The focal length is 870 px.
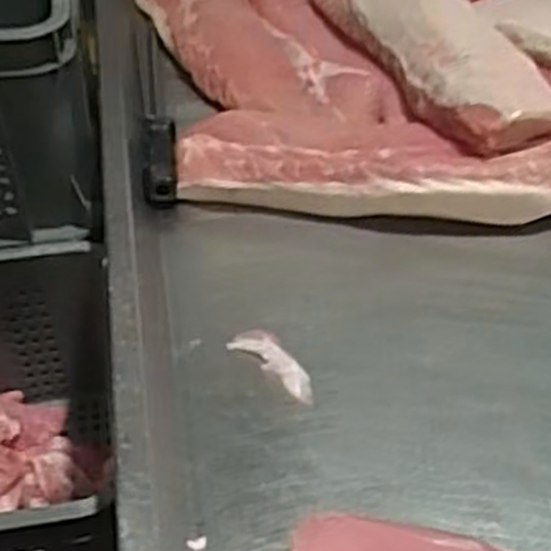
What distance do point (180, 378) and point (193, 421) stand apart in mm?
51

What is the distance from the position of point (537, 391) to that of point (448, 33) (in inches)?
16.04

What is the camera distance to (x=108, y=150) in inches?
36.87

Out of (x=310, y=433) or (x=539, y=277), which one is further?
(x=539, y=277)

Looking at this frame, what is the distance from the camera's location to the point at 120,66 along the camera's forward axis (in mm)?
1135

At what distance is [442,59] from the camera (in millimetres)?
942

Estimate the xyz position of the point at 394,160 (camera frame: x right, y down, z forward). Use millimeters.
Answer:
(118, -114, 868)

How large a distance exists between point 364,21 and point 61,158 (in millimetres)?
402

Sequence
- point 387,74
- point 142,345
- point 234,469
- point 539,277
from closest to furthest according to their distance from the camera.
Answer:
point 234,469, point 142,345, point 539,277, point 387,74

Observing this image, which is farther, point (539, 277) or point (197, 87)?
point (197, 87)

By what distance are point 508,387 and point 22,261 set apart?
53.9 centimetres

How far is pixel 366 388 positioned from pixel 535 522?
18.1 cm

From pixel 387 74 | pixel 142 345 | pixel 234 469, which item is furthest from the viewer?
pixel 387 74

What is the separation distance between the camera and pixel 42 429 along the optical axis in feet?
3.497

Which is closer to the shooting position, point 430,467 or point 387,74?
point 430,467

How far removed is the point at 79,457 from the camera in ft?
3.349

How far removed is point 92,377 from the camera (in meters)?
1.114

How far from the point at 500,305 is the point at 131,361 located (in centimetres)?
35.2

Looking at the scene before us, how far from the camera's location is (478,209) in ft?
2.911

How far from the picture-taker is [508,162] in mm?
878

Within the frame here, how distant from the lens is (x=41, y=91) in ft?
2.863

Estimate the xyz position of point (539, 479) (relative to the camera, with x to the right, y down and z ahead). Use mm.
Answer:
(208, 161, 674)

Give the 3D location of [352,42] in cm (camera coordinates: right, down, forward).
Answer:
(9.5, -28.6, 108.6)
